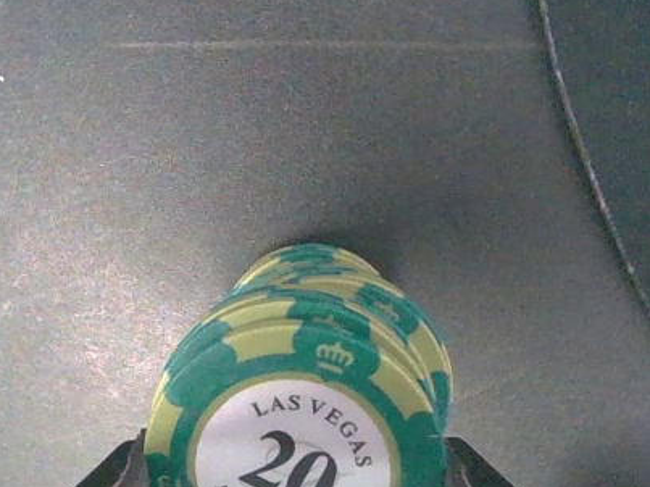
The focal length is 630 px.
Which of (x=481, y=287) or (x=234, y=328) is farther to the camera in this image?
(x=481, y=287)

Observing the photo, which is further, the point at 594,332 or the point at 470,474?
the point at 594,332

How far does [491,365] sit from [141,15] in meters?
0.113

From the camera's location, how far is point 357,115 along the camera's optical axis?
0.461 ft

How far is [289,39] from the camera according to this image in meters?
0.137

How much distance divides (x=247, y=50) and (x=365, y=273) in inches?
2.28

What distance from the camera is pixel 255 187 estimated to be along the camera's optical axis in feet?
0.468

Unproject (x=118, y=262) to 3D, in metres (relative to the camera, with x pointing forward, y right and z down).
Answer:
(0.145, -0.048, 0.004)

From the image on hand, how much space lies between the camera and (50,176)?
140 mm

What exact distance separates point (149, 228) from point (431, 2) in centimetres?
7.9

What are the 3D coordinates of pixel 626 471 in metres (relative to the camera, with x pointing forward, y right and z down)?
(0.158, 0.073, 0.056)

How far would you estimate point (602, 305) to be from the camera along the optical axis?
0.150 metres

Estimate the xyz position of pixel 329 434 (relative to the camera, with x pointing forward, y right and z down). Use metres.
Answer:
(0.081, 0.001, 0.024)

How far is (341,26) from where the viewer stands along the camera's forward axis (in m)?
0.137

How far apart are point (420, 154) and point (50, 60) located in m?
0.085

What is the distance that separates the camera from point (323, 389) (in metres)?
0.080

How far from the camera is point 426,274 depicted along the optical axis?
0.484 feet

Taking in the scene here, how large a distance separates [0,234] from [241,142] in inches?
2.40

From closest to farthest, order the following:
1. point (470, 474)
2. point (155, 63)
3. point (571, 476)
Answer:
1. point (470, 474)
2. point (155, 63)
3. point (571, 476)

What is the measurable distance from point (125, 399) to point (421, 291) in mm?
76

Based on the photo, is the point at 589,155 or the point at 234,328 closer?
the point at 234,328

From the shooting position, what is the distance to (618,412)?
0.155 m

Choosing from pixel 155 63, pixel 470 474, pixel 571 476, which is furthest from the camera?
pixel 571 476
